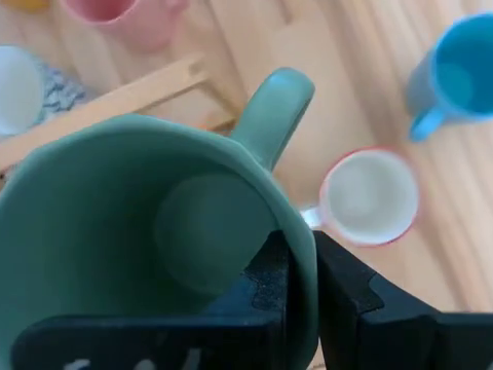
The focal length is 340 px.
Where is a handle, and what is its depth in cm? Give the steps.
Position in the image: (277, 104)
Edges: (249, 101), (295, 127)
Apparent size = √((295 - 249)² + (127 - 101)²) = 53 px
Real size ≈ 1.6 cm
Depth = focal length · real size / apparent size = 340 · 1.6 / 53 = 10.3 cm
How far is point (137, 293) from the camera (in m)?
0.14
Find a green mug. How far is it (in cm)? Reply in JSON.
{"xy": [139, 210], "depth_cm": 14.4}
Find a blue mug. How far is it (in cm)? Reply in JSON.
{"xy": [473, 80], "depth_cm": 35.9}
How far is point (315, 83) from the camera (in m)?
0.38
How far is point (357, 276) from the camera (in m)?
0.07
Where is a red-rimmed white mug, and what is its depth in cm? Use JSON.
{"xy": [367, 209], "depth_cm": 33.1}
